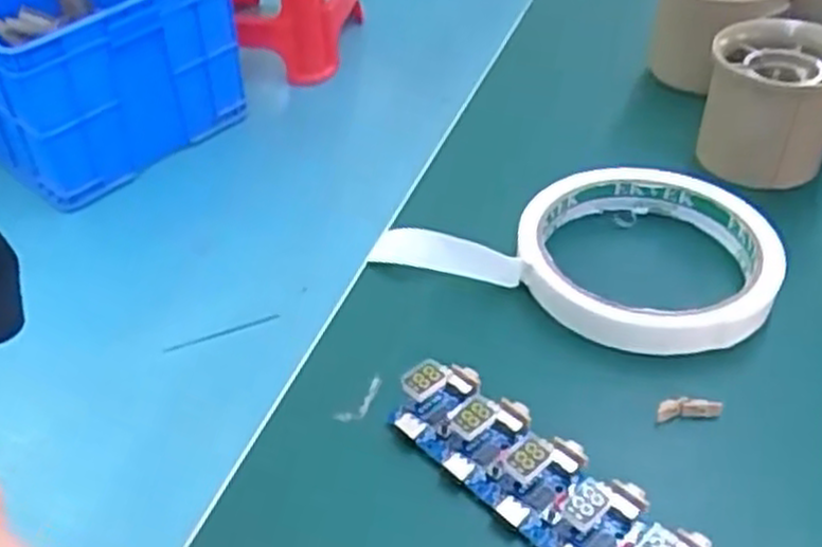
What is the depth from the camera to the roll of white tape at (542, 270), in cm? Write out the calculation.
Edge pixels: (387, 230), (734, 346)
Actual size across the line of sight ≈ 14.7 cm
Apparent size = √((734 − 387)² + (346 − 230)²) = 366 px
Focal length ≈ 820 px
Depth = focal length × actual size ÷ apparent size = 820 × 14.7 ÷ 366 = 32.9 cm
